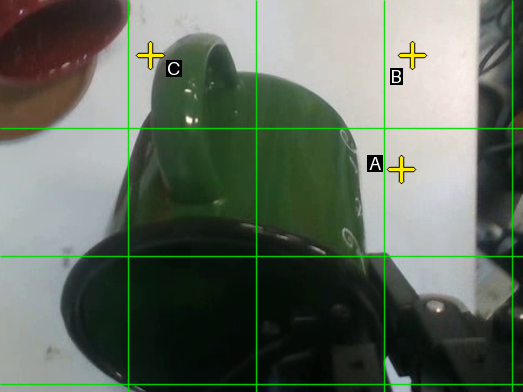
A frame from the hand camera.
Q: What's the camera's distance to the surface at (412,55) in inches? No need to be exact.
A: The surface at (412,55) is at a depth of 18 inches.
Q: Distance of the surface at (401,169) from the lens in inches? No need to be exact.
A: Relative to the camera, the surface at (401,169) sits at a depth of 19 inches.
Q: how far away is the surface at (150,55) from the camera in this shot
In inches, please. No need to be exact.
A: Relative to the camera, the surface at (150,55) sits at a depth of 19 inches.
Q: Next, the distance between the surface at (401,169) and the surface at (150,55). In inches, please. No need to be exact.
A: Taking depth into account, the surface at (401,169) and the surface at (150,55) are 8 inches apart.
